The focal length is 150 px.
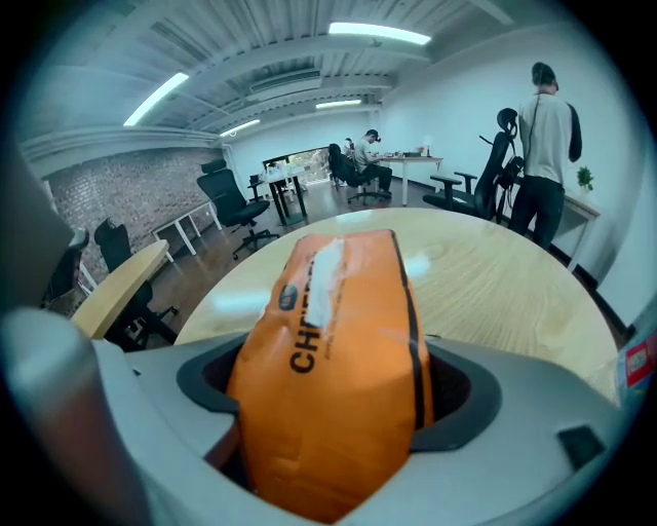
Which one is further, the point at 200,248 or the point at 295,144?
the point at 295,144

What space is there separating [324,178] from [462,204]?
4835mm

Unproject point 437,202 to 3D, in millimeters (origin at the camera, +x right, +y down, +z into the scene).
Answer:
(838, -438, 1038)

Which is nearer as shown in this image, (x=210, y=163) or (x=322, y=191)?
(x=210, y=163)

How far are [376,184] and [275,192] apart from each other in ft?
5.576

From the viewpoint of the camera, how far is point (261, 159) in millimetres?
4211

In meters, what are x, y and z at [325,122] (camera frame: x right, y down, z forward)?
(-0.167, -4.210, 3.884)

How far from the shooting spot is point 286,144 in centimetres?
409.2

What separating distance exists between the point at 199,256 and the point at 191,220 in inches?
57.00

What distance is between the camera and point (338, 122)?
154.49 inches

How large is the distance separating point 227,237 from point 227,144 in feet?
12.074

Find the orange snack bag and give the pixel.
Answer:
(326, 345)

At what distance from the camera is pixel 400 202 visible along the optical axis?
7.537 ft

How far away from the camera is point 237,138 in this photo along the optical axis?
347.2cm

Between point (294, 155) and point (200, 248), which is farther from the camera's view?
point (294, 155)

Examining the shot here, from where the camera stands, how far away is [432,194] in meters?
1.087

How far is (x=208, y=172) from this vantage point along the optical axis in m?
1.295

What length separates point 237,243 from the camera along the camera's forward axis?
2.014 metres
